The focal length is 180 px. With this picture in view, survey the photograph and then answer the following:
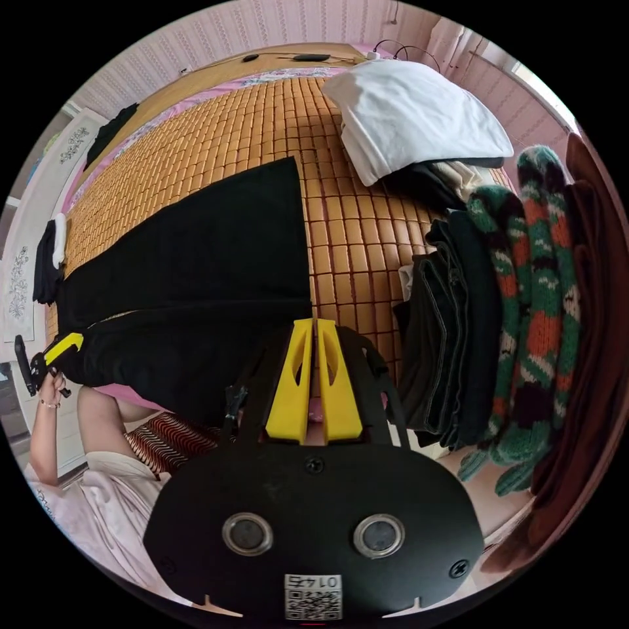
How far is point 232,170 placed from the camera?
0.697ft

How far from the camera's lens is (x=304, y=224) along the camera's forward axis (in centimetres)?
20.8

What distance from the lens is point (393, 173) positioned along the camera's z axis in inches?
6.50

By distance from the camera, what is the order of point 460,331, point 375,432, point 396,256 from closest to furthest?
point 375,432, point 460,331, point 396,256

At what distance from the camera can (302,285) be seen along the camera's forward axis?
0.676 ft

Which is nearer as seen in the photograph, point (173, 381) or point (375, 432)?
point (375, 432)

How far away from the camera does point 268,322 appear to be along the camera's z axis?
8.18 inches

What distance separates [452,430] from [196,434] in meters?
0.553

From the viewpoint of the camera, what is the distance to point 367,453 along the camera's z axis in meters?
0.046

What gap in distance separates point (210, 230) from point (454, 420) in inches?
13.56

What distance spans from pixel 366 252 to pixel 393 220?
2.44 inches

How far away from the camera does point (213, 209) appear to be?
0.684 ft

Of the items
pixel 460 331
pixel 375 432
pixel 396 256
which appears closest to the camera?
pixel 375 432

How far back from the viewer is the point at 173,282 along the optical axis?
21.1 cm

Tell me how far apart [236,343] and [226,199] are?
0.200 meters

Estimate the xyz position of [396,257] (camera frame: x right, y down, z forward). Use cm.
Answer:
(9.8, -7.7, 20.3)

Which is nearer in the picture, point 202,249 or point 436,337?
point 436,337

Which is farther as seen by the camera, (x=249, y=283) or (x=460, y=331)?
(x=249, y=283)

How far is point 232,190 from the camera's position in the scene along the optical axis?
0.208 metres

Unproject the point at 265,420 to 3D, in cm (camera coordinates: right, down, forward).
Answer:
(-1.9, 3.7, 6.1)

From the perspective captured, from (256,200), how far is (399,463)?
0.921 ft

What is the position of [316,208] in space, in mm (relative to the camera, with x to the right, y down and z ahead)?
(1, -141, 207)

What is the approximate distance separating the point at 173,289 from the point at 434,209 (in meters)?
0.388
